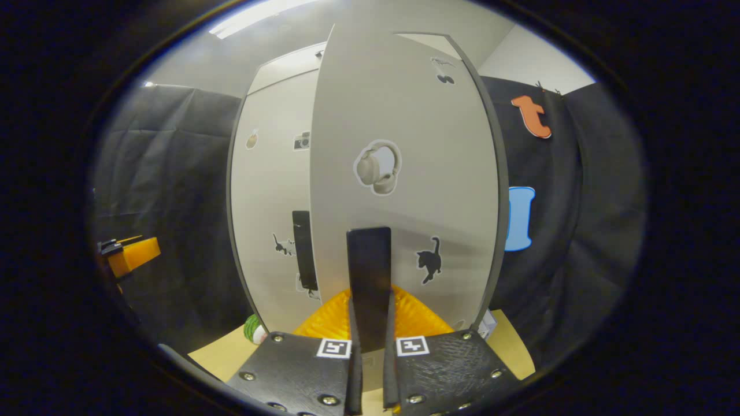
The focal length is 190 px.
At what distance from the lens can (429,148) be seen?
136 millimetres

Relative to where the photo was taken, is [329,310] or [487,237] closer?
[329,310]

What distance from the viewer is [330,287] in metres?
0.133

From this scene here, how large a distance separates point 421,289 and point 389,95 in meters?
0.194

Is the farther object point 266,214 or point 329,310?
point 266,214

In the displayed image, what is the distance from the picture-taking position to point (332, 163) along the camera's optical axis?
12.3cm

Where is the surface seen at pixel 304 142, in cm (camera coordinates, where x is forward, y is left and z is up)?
(14.3, 5.8, 6.9)

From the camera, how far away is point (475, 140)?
0.469 ft

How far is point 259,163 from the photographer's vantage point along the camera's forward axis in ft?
0.496

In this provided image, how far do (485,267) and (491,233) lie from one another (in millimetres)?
42

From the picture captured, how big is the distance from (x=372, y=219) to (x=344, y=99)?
0.361ft

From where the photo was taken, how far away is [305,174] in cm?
14.7

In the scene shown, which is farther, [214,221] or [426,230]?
[214,221]

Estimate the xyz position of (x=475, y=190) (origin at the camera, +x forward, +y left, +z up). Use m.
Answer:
(0.148, -0.094, 0.023)

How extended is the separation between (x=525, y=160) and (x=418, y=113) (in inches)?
23.56

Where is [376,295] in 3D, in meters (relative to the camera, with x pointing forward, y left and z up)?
(0.121, -0.003, -0.068)

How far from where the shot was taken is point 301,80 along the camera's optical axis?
133mm

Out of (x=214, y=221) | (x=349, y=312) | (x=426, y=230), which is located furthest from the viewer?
(x=214, y=221)

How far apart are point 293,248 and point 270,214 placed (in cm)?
4.3

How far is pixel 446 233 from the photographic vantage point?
14.8cm

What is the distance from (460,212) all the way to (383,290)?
97 mm

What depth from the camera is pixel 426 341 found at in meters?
0.061

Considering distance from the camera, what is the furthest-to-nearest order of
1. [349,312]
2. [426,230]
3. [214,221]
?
1. [214,221]
2. [426,230]
3. [349,312]
